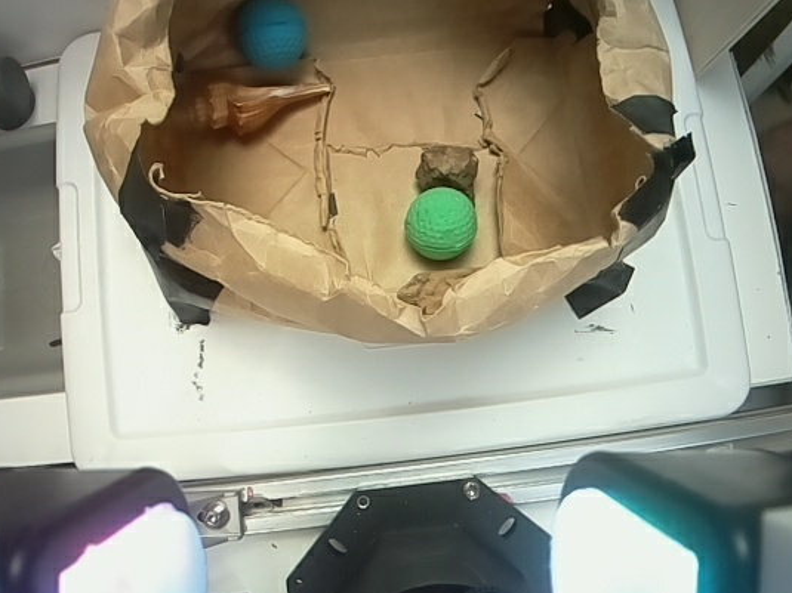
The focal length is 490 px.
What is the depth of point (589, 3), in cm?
21.0
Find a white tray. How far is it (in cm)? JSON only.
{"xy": [400, 379], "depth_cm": 29.6}
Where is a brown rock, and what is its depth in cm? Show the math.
Pixel: (446, 167)
Opposite edges: (417, 167), (478, 174)
Span in the image = sqrt((478 - 417)^2 + (174 - 167)^2) = 61 px
True span: about 3.6 cm
Depth = focal length * true span / span in the image = 490 * 3.6 / 61 = 28.9 cm
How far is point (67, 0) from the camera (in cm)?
29.3
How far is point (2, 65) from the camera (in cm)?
30.9
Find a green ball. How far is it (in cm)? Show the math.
Pixel: (440, 224)
Opposite edges: (441, 187), (441, 261)
Span in the image = 261 - 187 = 74 px
True span: about 4.2 cm
Depth = focal length * true span / span in the image = 490 * 4.2 / 74 = 27.8 cm
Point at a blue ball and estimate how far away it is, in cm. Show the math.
Pixel: (271, 30)
Opposite edges: (236, 31), (307, 31)
Span in the image = 307 - 236 = 71 px
True span: about 4.2 cm
Depth = focal length * true span / span in the image = 490 * 4.2 / 71 = 29.0 cm
